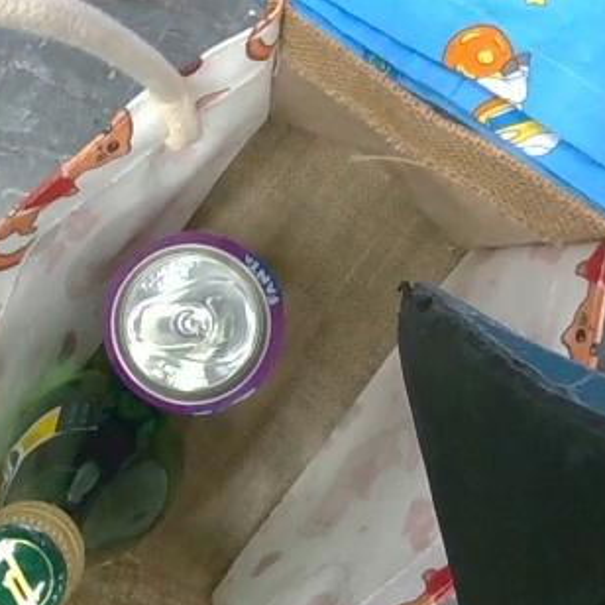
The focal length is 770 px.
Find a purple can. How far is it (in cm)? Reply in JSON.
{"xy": [193, 311], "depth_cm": 25.9}
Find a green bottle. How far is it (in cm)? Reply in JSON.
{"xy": [93, 468], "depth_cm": 24.0}
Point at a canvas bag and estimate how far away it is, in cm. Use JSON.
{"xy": [285, 148], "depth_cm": 37.6}
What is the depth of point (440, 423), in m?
0.124
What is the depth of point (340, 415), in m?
0.362
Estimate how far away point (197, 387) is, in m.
0.258
